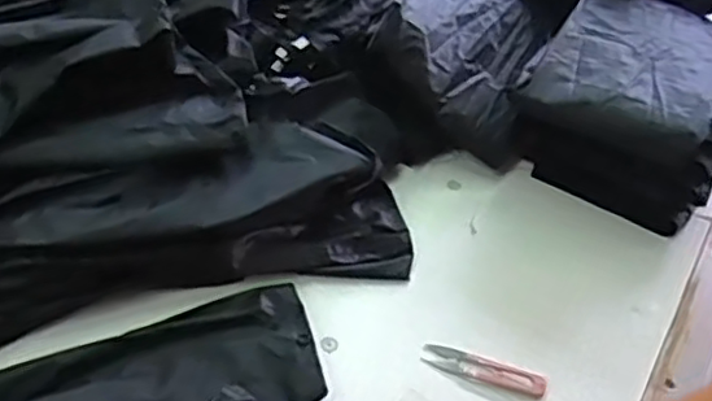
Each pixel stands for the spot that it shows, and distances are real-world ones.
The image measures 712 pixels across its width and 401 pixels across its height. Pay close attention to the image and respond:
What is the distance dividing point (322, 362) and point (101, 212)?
222mm

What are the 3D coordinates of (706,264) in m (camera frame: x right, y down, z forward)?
(0.351, 0.063, 0.772)

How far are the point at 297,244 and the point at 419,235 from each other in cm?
12.4

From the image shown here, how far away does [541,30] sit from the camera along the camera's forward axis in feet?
2.99

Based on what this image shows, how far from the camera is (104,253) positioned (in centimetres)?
64.6

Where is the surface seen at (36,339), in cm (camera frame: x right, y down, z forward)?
(-25.7, 11.1, 63.4)

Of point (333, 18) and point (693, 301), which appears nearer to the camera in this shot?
point (693, 301)

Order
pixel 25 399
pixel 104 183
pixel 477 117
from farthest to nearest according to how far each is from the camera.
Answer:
pixel 477 117 → pixel 104 183 → pixel 25 399

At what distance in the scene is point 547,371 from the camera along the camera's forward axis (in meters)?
0.66

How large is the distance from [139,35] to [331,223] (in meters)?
0.24

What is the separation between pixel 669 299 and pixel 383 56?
366 mm

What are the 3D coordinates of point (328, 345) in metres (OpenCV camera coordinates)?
(-0.023, 0.122, 0.661)

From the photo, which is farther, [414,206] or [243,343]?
[414,206]

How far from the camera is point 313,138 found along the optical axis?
72.8 cm

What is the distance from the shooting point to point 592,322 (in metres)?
0.71

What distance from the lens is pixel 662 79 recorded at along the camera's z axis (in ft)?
2.57

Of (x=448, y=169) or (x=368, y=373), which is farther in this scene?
(x=448, y=169)

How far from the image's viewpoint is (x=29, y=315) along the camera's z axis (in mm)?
634

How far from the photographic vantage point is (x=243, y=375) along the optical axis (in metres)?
0.63

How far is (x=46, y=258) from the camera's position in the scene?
2.039 ft

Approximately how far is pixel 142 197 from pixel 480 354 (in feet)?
1.04

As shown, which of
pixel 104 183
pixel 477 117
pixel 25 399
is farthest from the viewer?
pixel 477 117

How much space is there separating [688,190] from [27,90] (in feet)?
2.08
